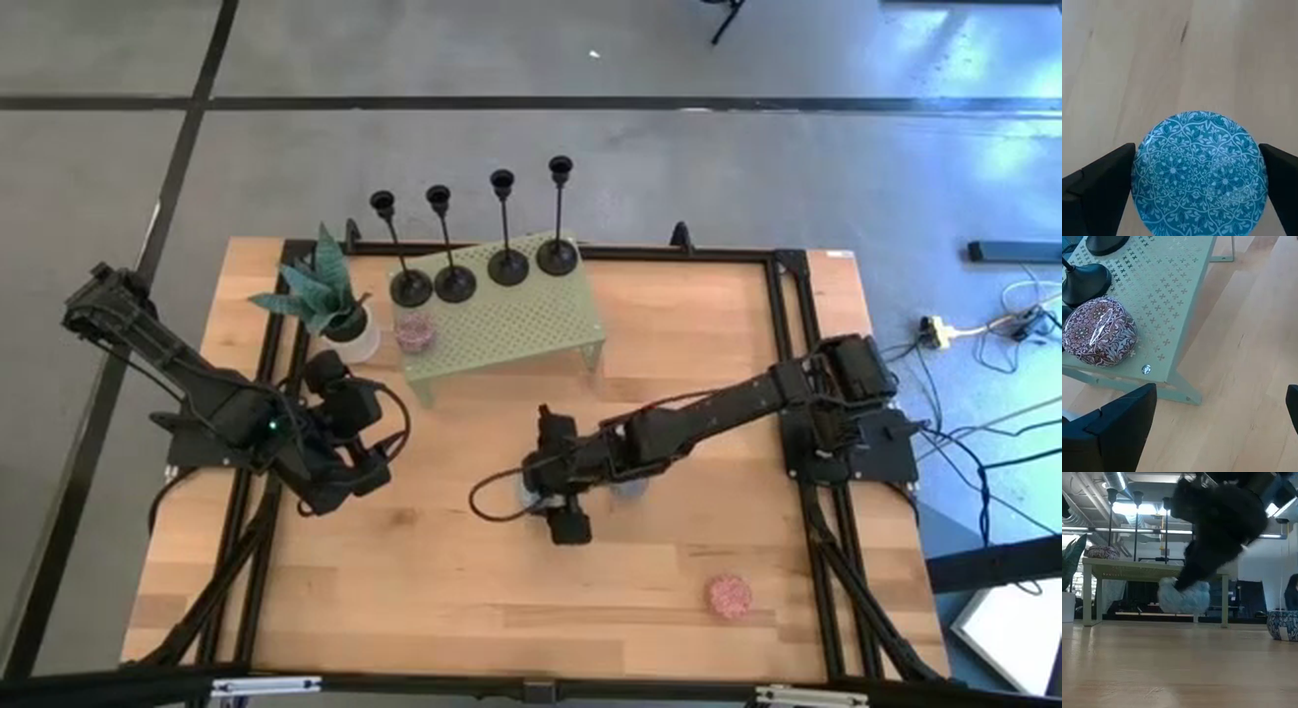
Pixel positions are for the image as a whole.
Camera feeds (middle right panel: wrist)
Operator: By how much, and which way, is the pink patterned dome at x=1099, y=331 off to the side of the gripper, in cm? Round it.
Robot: 10 cm left.
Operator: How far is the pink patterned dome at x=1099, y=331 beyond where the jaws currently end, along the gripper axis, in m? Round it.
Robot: About 0.08 m.
